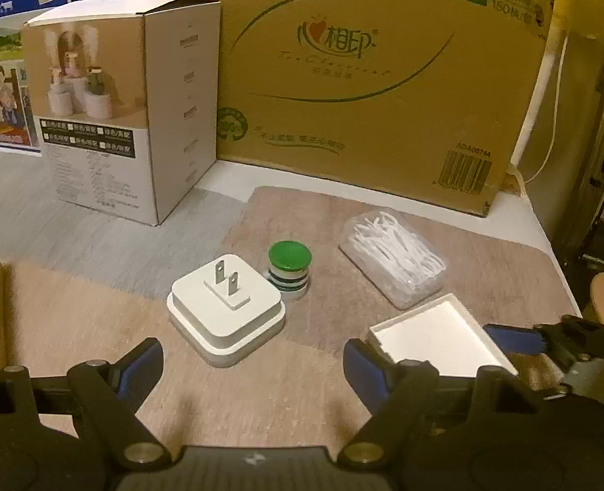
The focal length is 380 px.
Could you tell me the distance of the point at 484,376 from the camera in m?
0.09

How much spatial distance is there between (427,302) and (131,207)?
259mm

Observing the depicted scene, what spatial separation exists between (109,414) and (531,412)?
0.312 ft

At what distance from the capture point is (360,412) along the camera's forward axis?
211mm

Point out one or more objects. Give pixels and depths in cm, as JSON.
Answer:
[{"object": "small green-capped jar", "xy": [288, 269], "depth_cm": 25.3}, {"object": "large brown carton", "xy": [366, 59], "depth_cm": 31.5}, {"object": "white plug adapter", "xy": [227, 309], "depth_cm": 22.0}, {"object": "brown mat", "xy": [305, 216], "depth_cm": 34.7}, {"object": "white product box", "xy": [128, 105], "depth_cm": 23.6}]

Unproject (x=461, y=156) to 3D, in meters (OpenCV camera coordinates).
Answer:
(0.168, -0.091, 0.360)

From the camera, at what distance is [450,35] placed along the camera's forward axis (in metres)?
0.28

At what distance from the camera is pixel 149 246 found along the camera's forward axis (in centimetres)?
28.8

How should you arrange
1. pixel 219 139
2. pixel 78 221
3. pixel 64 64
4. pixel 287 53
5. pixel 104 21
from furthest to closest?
pixel 219 139 > pixel 287 53 > pixel 78 221 > pixel 64 64 > pixel 104 21

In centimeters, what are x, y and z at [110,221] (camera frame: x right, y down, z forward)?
(-16.8, -2.3, 30.2)

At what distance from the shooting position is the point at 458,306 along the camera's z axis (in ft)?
0.90

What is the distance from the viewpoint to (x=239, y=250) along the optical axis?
0.986ft

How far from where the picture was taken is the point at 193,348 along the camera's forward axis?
0.738ft

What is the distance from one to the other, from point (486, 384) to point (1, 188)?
0.45m

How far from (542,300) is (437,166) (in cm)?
17.4

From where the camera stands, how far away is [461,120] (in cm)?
33.5

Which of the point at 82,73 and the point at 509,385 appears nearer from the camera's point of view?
the point at 509,385

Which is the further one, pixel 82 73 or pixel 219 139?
pixel 219 139
